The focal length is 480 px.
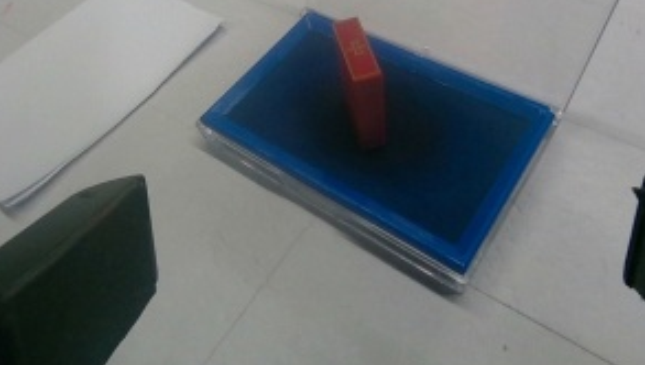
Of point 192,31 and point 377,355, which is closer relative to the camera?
point 377,355

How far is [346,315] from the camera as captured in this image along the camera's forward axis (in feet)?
0.59

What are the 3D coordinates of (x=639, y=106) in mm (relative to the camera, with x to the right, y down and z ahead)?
(143, -34, 207)

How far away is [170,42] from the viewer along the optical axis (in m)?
0.27

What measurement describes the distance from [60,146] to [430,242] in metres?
0.19

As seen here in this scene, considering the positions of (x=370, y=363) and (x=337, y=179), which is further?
(x=337, y=179)

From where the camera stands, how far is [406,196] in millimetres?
184

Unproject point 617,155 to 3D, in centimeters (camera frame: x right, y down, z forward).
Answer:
(12.6, -1.2, 19.7)

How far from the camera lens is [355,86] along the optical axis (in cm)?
16.3

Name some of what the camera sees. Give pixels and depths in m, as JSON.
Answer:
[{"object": "small red block", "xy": [364, 82], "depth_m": 0.161}, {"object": "blue tray", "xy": [489, 214], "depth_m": 0.175}]

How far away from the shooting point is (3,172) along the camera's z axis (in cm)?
24.0

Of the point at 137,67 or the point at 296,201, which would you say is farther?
the point at 137,67

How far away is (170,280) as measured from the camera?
0.20 metres

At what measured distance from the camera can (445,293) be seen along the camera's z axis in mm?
178

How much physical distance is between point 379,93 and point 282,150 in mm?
54

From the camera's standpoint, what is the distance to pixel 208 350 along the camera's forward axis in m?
0.18

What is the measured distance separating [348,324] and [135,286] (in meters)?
0.11

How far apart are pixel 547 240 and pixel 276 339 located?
11.0 centimetres
